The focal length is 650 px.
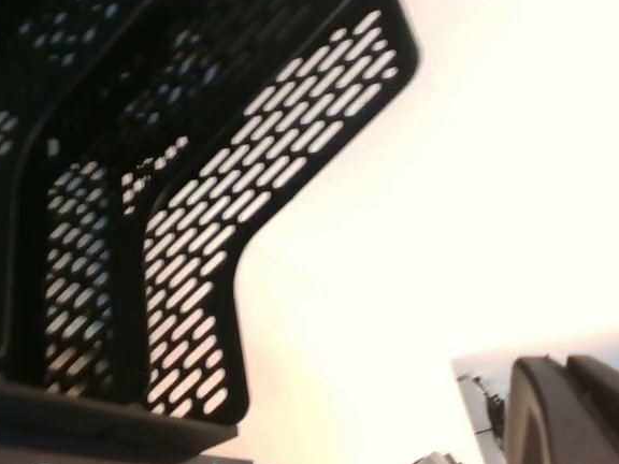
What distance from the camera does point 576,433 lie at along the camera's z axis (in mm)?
83

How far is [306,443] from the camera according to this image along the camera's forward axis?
2.101 ft

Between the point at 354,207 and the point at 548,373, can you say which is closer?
the point at 548,373

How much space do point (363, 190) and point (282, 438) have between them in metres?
0.287

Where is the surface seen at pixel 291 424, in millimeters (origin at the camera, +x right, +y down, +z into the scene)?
(-17, 188, 630)

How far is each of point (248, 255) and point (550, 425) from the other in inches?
24.71

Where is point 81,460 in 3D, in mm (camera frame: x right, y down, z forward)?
(-114, 115, 326)

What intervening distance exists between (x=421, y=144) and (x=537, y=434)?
623 mm

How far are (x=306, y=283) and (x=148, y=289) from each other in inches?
14.98

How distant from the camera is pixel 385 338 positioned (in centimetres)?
96.0

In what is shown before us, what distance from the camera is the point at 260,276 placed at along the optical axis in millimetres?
710

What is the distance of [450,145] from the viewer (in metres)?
0.696

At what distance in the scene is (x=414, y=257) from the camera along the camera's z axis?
2.690ft

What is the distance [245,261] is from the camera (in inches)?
27.34

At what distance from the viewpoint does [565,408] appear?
0.296 ft

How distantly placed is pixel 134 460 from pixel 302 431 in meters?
0.308

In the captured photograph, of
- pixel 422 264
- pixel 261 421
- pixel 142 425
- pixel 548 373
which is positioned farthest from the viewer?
pixel 422 264

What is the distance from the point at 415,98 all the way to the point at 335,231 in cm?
18.5

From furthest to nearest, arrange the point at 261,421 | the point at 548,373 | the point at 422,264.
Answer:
the point at 422,264, the point at 261,421, the point at 548,373

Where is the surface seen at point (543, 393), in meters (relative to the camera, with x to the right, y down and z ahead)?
(0.034, 0.024, 0.096)

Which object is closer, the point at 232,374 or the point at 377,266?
the point at 232,374

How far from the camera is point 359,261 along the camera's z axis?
820mm

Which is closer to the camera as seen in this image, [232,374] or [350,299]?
[232,374]
